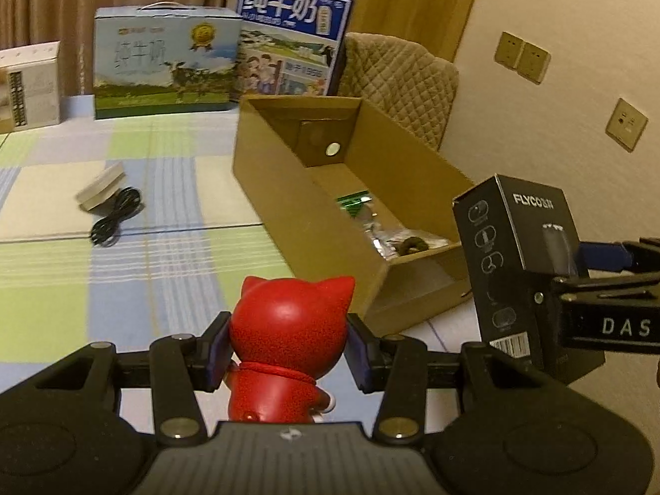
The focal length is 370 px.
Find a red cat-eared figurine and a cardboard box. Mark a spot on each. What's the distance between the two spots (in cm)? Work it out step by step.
Red cat-eared figurine: at (287, 324), depth ≈ 12.3 cm
Cardboard box: at (14, 85), depth ≈ 48.3 cm
Gap in the image plane ≈ 55.8 cm
Depth gap = 48.3 - 12.3 = 36.0 cm
Distance = √(gap in the image plane² + depth gap²) = √(55.8² + 36.0²) = 66.4 cm
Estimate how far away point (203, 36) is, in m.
0.60
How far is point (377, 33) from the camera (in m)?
0.83
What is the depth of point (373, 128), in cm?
56.7
